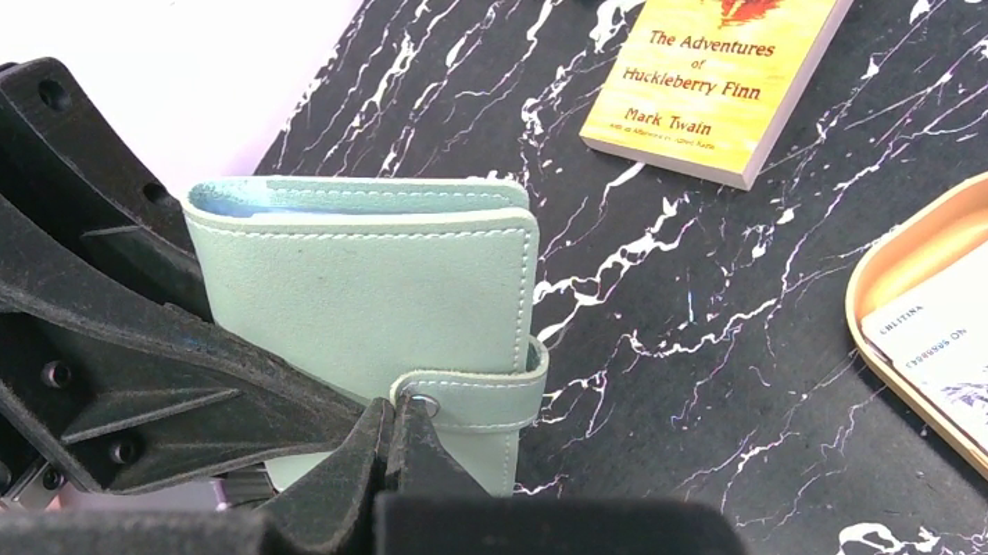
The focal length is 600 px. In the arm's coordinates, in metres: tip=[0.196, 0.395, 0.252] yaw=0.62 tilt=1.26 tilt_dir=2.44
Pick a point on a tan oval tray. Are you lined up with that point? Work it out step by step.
Tan oval tray: at (966, 215)
Going straight down, the gripper lands at: (674, 469)
Gap right in the image ≈ 0.141 m
Gap up in the image ≈ 0.094 m
Image right, in the arm's axes = (cos(yaw), sin(yaw)) = (cos(0.62), sin(0.62)) = (0.814, 0.581)
Image up, in the arm's axes = (-sin(yaw), cos(yaw)) = (-0.581, 0.814)
Move = gap right * image right + gap up * image up = 0.141 * (0.814, 0.581) + 0.094 * (-0.581, 0.814) = (0.060, 0.158) m
Goal = tip + move = (0.196, 0.395) + (0.060, 0.158) = (0.256, 0.553) m
Distance to move = sqrt(0.060^2 + 0.158^2) = 0.169 m
Lined up (within 0.02 m)? 0.169 >= 0.02, so no
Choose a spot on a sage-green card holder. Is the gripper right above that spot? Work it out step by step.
Sage-green card holder: at (369, 271)
Going straight down, the gripper lands at: (674, 469)
Gap right in the image ≈ 0.017 m, after correcting for the viewing angle (in raw pixels, the point is left of the landing spot)
Gap up in the image ≈ 0.024 m
Image right, in the arm's axes = (cos(yaw), sin(yaw)) = (cos(0.62), sin(0.62)) = (0.814, 0.581)
Image up, in the arm's axes = (-sin(yaw), cos(yaw)) = (-0.581, 0.814)
Move = gap right * image right + gap up * image up = 0.017 * (0.814, 0.581) + 0.024 * (-0.581, 0.814) = (0.000, 0.029) m
Goal = tip + move = (0.196, 0.395) + (0.000, 0.029) = (0.196, 0.424) m
Distance to move = sqrt(0.000^2 + 0.029^2) = 0.029 m
Lined up (within 0.02 m)? 0.029 >= 0.02, so no
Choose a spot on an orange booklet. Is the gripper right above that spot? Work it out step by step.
Orange booklet: at (716, 61)
Going straight down, the gripper lands at: (674, 469)
Gap right in the image ≈ 0.061 m
Gap up in the image ≈ 0.217 m
Image right, in the arm's axes = (cos(yaw), sin(yaw)) = (cos(0.62), sin(0.62)) = (0.814, 0.581)
Image up, in the arm's axes = (-sin(yaw), cos(yaw)) = (-0.581, 0.814)
Move = gap right * image right + gap up * image up = 0.061 * (0.814, 0.581) + 0.217 * (-0.581, 0.814) = (-0.076, 0.212) m
Goal = tip + move = (0.196, 0.395) + (-0.076, 0.212) = (0.120, 0.607) m
Distance to move = sqrt((-0.076)^2 + 0.212^2) = 0.225 m
Lined up (within 0.02 m)? 0.225 >= 0.02, so no
